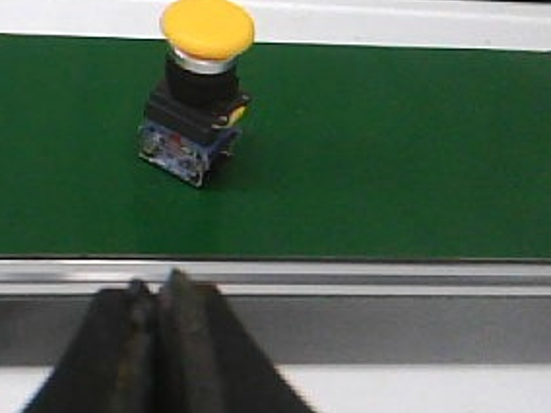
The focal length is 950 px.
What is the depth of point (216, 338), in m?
0.10
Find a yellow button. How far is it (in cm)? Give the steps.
Pixel: (202, 26)
Edges: (162, 28), (253, 28)
Apparent size = 253 - 162 = 91 px
Actual size ≈ 3.6 cm
Distance from the camera = focal length * actual size / apparent size = 950 * 3.6 / 91 = 37.6 cm
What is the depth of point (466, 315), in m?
0.46
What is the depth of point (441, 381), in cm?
43.5
